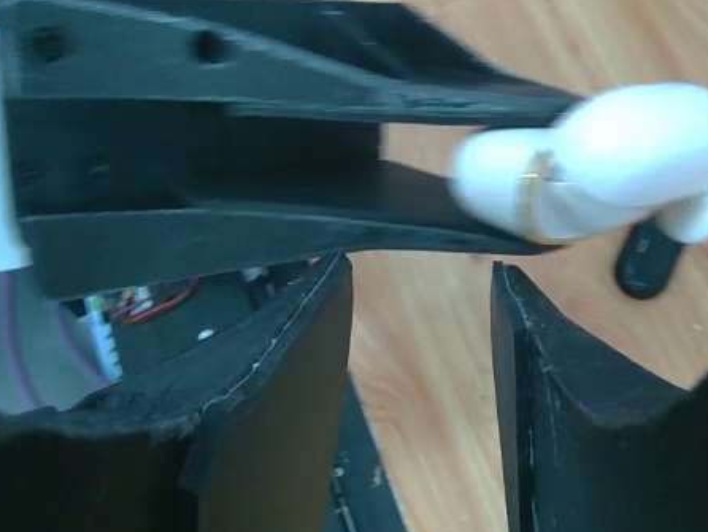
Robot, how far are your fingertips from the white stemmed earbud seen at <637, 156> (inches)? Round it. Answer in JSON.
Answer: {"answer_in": 2}
